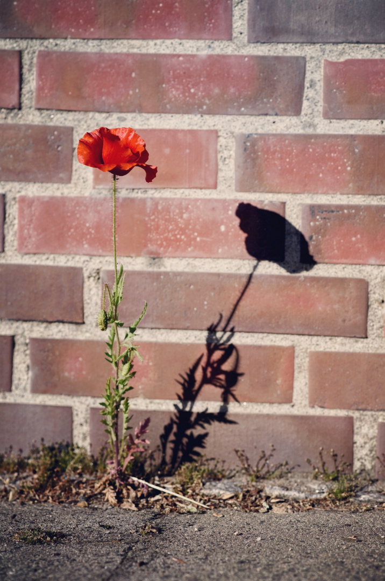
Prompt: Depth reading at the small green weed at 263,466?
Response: 493 mm

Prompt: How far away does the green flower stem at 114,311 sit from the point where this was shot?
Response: 443 mm

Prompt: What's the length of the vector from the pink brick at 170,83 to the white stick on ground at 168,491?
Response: 370 mm

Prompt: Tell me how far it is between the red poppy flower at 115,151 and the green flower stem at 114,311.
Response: 130 mm

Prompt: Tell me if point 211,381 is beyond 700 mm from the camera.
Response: no

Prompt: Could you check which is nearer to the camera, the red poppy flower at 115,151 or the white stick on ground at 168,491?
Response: the red poppy flower

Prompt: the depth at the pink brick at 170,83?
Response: 490 mm

